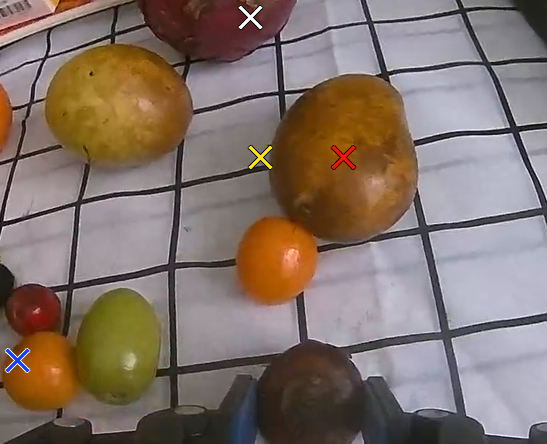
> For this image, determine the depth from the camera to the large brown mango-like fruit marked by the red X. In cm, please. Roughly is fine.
17
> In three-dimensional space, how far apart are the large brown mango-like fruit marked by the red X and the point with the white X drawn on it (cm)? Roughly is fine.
9
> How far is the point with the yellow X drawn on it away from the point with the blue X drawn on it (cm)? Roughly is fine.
12
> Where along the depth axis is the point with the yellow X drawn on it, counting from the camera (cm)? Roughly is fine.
22
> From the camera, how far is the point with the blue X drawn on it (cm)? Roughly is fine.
17
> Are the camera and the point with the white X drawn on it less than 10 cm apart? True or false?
false
